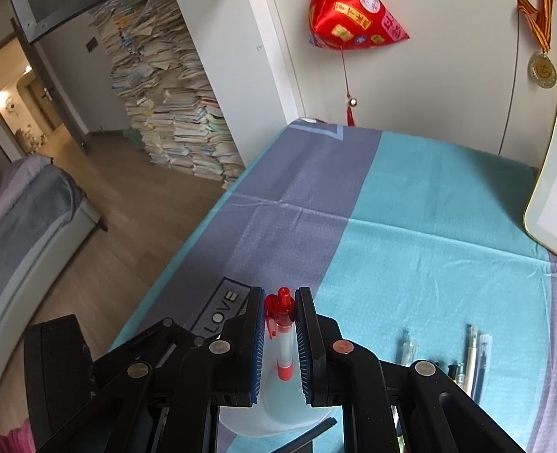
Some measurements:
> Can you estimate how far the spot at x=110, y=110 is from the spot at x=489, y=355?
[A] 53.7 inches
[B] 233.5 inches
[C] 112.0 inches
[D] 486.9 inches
[C]
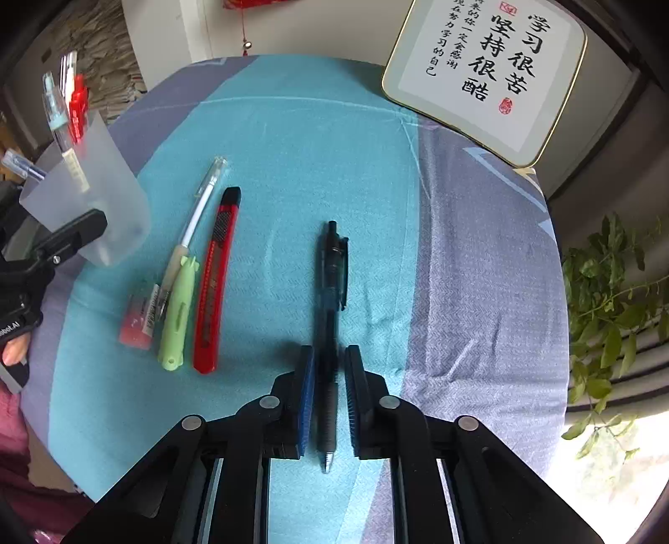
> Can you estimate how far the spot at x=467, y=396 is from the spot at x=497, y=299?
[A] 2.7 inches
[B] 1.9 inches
[A]
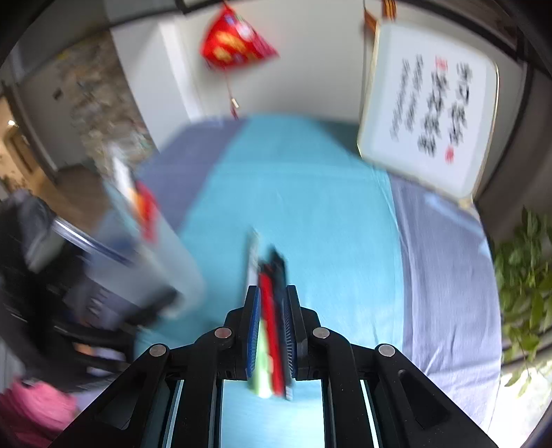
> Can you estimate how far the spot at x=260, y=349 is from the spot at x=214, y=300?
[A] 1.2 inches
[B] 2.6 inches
[B]
